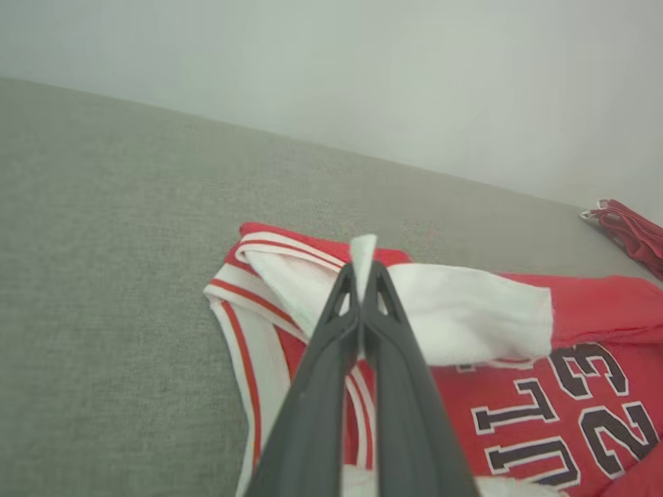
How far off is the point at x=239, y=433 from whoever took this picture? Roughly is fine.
14 cm.
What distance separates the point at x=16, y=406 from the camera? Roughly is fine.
Approximately 12 cm.
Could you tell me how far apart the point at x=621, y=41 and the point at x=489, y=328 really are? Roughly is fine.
~71 cm
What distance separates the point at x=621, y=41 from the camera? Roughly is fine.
It's roughly 54 cm from the lens.
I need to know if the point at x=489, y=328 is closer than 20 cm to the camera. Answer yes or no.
Yes
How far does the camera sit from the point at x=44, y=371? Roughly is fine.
13 cm or so.
